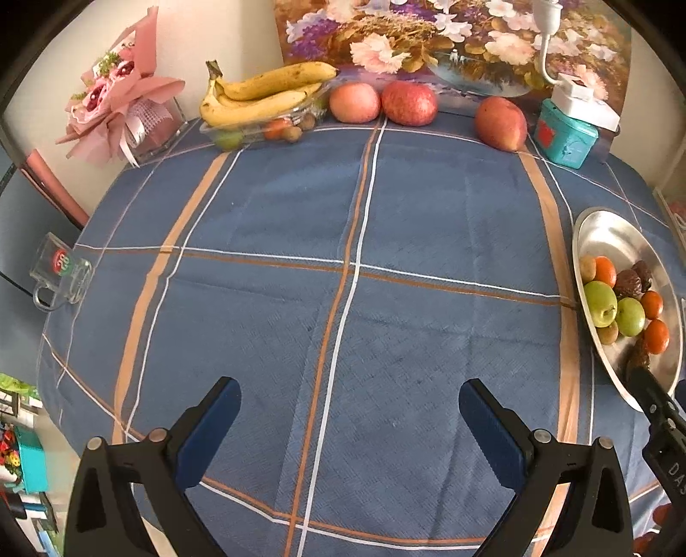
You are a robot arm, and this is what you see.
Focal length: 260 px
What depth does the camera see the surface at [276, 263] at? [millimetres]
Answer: I'd say 233 millimetres.
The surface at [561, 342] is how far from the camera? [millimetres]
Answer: Depth: 172 millimetres.
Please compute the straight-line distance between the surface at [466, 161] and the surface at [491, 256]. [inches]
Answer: It's about 5.3 inches.
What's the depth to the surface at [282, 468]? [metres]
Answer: The depth is 0.162 metres.
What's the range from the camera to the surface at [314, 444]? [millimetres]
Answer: Estimated at 169 millimetres.
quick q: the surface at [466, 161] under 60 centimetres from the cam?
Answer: Yes
